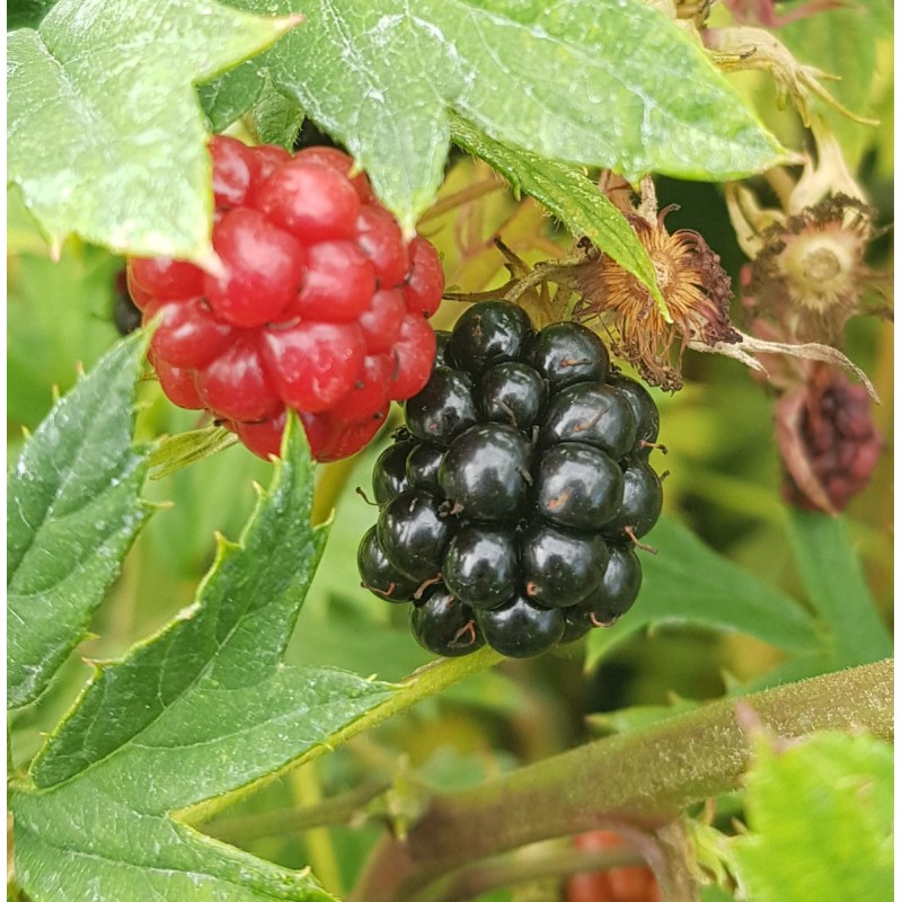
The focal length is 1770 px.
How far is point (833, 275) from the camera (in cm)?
15.1
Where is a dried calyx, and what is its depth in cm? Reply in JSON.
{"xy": [674, 282], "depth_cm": 12.8}
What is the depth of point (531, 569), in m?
0.118
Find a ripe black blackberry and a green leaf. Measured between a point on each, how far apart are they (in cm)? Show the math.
Ripe black blackberry: pixel (513, 491), depth ≈ 11.8 cm
Green leaf: pixel (71, 518), depth ≈ 11.1 cm
Difference in the image plane ≈ 2.8 cm
Depth difference = 11.8 - 11.1 = 0.7 cm
Total distance = sqrt(difference in the image plane^2 + depth difference^2) = sqrt(2.8^2 + 0.7^2) = 2.9 cm
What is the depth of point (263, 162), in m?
0.114
